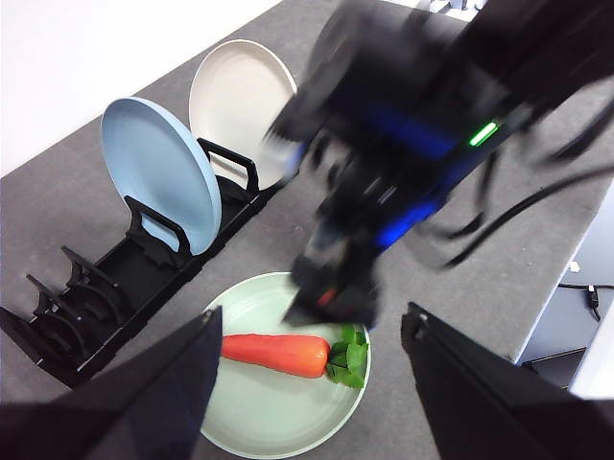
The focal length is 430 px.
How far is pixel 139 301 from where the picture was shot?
53.8cm

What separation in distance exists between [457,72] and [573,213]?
43.9cm

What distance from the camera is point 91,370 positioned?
482mm

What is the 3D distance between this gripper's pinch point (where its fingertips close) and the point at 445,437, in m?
0.05

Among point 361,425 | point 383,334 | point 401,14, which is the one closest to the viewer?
point 401,14

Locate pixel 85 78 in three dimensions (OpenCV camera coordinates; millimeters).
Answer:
(-404, -271, 776)

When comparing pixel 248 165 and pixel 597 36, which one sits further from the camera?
pixel 248 165

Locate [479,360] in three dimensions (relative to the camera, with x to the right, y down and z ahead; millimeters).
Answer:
(35, 28, 93)

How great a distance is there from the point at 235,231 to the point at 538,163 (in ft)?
1.44

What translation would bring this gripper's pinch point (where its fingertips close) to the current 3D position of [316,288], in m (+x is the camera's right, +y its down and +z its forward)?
(0.002, 0.016, 0.188)

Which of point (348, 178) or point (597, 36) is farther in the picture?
point (348, 178)

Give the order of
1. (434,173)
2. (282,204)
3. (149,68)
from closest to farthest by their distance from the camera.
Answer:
1. (434,173)
2. (282,204)
3. (149,68)

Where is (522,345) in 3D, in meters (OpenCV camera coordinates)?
(0.220, 0.122, 0.463)

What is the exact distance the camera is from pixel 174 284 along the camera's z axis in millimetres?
542

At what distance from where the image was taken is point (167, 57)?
2.906 ft

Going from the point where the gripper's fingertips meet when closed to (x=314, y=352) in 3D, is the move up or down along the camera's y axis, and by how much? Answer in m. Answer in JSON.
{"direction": "down", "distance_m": 0.098}

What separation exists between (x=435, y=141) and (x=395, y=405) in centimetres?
30.4

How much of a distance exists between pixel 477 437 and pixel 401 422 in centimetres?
37.0

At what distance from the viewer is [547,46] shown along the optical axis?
20.2 centimetres

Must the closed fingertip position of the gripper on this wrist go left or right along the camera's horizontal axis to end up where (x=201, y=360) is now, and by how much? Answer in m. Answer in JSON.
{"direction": "left", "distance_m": 0.028}

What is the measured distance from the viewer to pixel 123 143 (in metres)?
0.56

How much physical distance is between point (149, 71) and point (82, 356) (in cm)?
60.6

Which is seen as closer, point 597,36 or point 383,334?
point 597,36

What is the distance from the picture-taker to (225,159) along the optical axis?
0.64 meters

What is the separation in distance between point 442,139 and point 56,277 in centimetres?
56.2

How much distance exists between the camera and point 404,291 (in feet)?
1.70

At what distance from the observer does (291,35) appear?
930 millimetres
